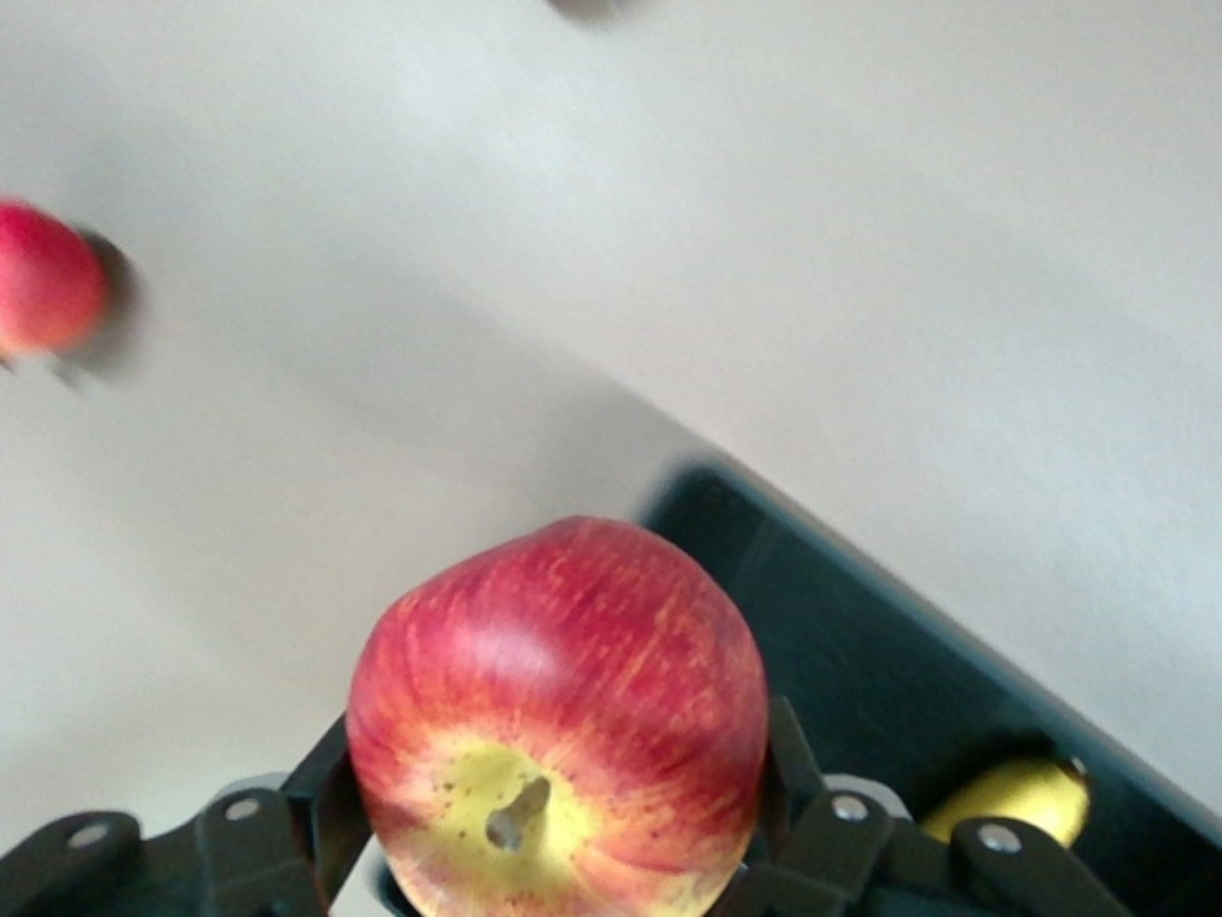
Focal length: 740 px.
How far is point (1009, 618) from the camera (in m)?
0.345
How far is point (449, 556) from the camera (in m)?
0.400
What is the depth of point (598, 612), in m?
0.116
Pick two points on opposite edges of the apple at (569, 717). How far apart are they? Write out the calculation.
True size ~ 7.2 cm
Endpoints: (346, 717), (766, 717)
Apparent size = 766 - 346 = 420 px
